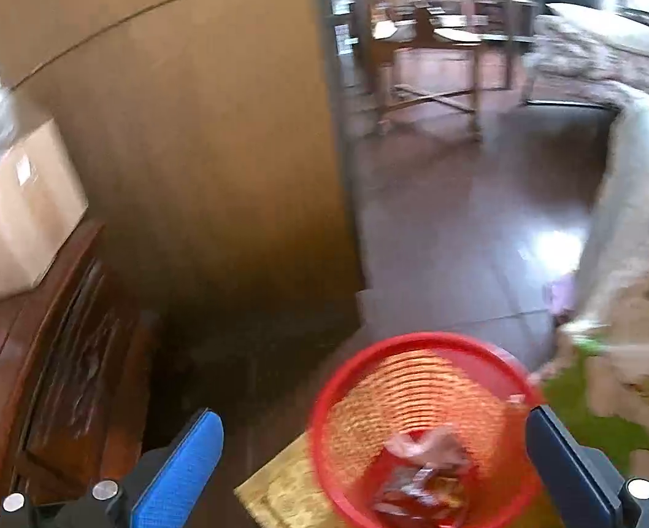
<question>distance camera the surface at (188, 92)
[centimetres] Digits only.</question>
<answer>47.8</answer>
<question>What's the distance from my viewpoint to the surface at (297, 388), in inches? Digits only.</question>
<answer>29.0</answer>
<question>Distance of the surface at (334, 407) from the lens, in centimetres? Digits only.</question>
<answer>34.8</answer>
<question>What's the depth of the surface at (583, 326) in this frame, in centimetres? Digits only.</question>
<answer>31.9</answer>
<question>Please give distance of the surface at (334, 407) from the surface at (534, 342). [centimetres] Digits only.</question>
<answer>57.2</answer>
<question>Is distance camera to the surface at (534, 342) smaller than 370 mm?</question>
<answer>nope</answer>
